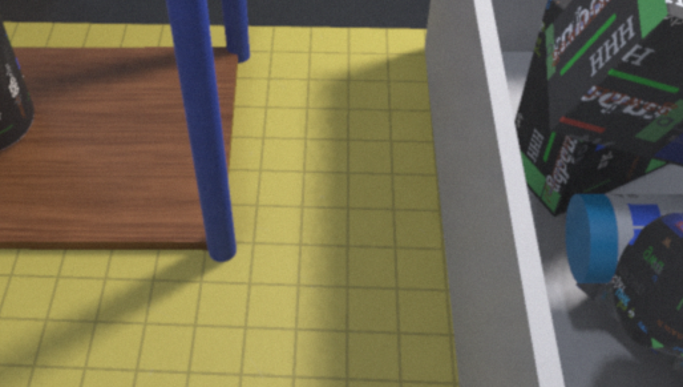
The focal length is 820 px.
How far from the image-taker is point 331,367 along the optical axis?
51.5 centimetres

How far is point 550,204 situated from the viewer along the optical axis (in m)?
0.581

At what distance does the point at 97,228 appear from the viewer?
560 mm

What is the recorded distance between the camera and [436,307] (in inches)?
21.39

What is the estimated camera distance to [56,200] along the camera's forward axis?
0.574 metres

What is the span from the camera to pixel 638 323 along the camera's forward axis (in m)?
0.382

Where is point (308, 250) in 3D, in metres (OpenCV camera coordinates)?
(-0.023, 0.039, 0.567)

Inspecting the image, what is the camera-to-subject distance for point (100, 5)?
1939 millimetres

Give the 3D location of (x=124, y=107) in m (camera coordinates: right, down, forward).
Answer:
(-0.170, -0.067, 0.631)

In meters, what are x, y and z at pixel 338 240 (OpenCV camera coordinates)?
(-0.003, 0.032, 0.573)

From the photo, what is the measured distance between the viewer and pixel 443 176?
58.2cm

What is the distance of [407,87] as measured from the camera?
2.188 feet
